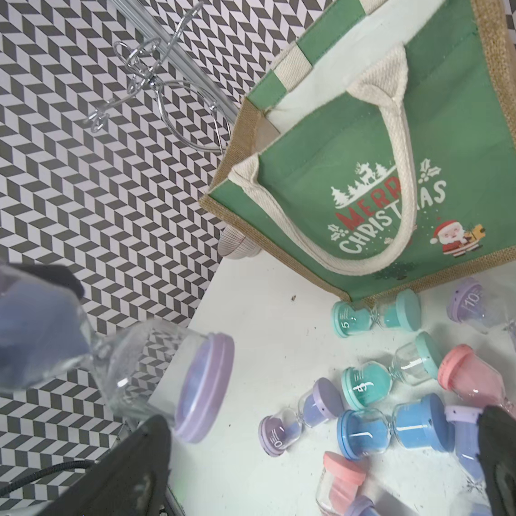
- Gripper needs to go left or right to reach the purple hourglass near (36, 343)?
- Left
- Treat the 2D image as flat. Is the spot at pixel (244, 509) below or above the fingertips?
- Below
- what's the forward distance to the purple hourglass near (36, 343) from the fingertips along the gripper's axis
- Roughly 0.010 m
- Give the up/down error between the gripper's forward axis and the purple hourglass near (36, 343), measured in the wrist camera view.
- 0.024 m up
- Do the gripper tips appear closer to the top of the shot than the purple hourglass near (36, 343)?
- No
